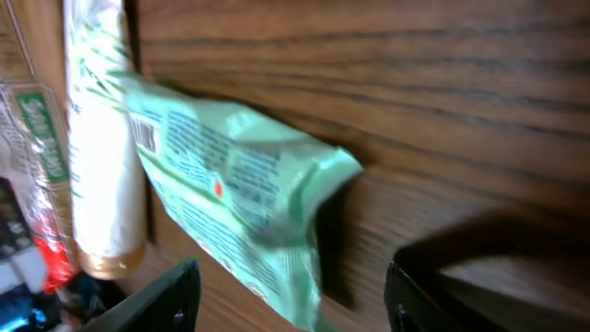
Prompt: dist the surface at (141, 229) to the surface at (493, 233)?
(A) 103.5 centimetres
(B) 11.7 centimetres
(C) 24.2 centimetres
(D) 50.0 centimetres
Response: C

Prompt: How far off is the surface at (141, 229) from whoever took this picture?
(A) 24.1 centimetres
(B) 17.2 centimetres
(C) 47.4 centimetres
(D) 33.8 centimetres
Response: A

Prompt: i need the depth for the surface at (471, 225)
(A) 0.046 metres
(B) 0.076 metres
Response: B

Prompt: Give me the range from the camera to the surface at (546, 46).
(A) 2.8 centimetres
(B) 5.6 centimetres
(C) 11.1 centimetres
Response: B

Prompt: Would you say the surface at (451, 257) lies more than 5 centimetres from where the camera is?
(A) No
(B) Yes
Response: B

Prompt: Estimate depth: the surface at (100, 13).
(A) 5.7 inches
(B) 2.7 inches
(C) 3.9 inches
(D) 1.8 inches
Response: A

